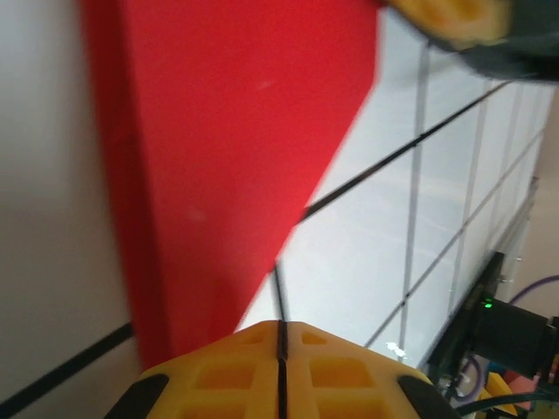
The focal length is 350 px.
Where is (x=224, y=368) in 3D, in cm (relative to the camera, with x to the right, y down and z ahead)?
(-1.1, 3.3, 7.1)

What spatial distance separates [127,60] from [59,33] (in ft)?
0.034

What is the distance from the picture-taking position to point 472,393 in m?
0.383

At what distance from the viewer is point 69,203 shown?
0.203 feet

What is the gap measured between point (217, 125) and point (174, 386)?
0.053 meters

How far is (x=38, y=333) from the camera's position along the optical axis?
0.064 meters

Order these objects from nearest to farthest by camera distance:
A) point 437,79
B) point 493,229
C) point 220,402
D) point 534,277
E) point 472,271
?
point 220,402 → point 437,79 → point 472,271 → point 493,229 → point 534,277

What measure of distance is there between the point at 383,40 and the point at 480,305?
13.19 inches

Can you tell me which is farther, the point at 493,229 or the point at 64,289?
the point at 493,229

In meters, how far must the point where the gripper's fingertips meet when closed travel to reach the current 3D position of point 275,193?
0.040

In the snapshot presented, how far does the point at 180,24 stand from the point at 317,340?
7.2 cm

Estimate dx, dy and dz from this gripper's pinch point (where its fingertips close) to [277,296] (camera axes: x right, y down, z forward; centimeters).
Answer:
(-0.2, -0.6, 2.1)

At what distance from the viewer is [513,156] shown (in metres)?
0.347

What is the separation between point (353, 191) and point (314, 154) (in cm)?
3.3

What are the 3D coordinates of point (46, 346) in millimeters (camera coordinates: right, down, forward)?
(-44, 26, 66)

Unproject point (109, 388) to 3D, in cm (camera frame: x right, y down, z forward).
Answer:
(-3.8, 4.0, 7.8)

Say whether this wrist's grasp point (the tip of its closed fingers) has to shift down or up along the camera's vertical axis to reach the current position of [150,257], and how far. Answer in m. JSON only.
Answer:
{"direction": "up", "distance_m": 0.024}

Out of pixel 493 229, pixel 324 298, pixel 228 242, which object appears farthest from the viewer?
pixel 493 229

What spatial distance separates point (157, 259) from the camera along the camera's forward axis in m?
0.075

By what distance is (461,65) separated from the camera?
181mm

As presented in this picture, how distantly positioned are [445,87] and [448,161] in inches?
1.90

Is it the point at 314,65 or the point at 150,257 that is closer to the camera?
the point at 150,257

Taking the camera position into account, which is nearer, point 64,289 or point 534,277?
point 64,289

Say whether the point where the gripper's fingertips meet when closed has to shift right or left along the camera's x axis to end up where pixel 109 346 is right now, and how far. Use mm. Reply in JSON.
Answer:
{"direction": "left", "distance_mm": 38}

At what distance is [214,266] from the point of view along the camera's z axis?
87 mm

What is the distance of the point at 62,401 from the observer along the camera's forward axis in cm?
7.1

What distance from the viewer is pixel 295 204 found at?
0.107 meters
